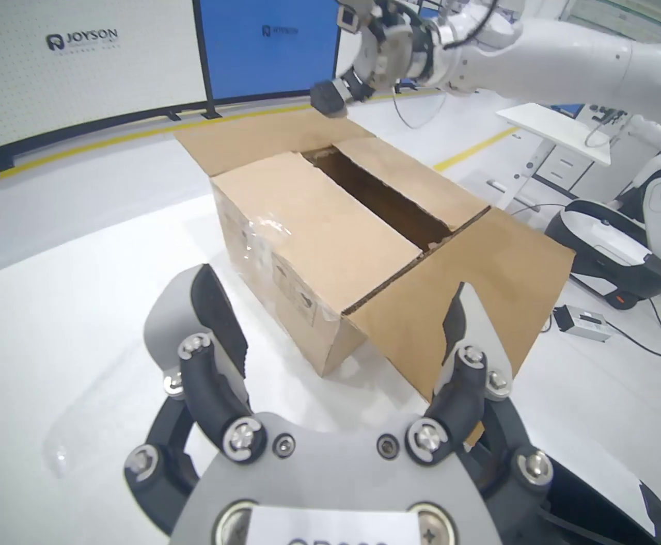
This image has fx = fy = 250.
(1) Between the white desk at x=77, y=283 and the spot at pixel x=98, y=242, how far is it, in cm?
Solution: About 8.7 cm.
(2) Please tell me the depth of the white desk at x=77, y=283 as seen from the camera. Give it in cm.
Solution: It's 34.4 cm away.
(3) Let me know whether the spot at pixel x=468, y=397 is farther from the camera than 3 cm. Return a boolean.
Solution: True
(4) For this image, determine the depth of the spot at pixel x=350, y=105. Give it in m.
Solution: I'd say 0.324 m.
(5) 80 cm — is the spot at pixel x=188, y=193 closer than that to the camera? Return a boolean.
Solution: False
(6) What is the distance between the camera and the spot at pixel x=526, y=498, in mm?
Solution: It's about 54 mm away.
